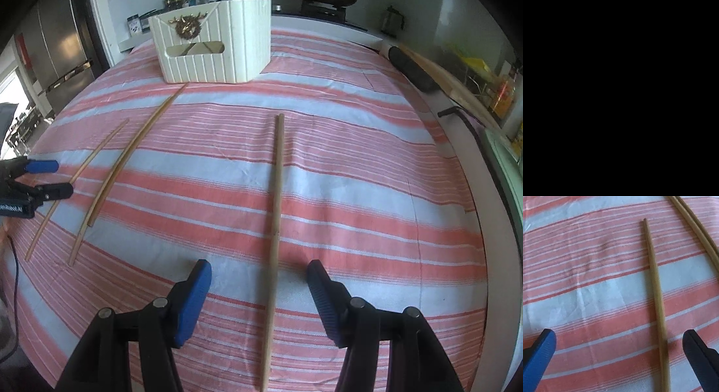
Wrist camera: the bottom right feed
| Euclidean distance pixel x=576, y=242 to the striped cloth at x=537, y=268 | 4.3 cm |
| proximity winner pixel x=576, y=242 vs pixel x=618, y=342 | Pixel x=618, y=342 |
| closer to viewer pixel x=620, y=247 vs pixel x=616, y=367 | Pixel x=616, y=367 |
